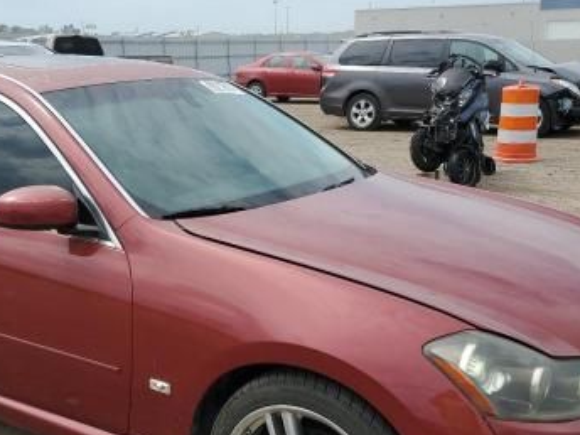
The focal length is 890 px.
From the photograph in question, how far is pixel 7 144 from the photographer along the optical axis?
340 cm

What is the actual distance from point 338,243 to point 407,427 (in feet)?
2.28

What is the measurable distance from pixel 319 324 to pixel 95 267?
88 cm

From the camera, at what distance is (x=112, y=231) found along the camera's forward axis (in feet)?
9.93

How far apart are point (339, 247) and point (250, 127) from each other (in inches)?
44.7

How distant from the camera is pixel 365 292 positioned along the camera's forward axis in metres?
2.62

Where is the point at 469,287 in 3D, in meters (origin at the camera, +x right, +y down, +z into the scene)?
(0.53, 0.21, 2.69)

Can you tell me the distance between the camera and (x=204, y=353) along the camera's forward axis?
9.07ft

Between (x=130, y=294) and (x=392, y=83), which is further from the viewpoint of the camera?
(x=392, y=83)

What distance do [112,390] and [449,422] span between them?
121cm

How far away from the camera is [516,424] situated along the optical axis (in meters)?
2.39

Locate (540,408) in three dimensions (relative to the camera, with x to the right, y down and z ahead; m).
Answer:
(0.66, 0.51, 2.42)

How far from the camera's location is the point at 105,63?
3969 millimetres

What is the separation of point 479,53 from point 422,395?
1420 cm

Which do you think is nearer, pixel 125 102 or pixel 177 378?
pixel 177 378

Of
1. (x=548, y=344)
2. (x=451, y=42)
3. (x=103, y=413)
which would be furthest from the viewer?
(x=451, y=42)

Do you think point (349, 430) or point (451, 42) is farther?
point (451, 42)

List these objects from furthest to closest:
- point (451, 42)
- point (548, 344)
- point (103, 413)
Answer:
point (451, 42) > point (103, 413) > point (548, 344)

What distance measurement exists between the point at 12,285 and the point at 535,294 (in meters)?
1.80

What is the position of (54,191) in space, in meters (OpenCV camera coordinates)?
(-0.81, -0.09, 3.00)

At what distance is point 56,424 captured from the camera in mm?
3211

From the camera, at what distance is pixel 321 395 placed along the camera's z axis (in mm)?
2589

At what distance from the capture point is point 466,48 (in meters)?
16.0
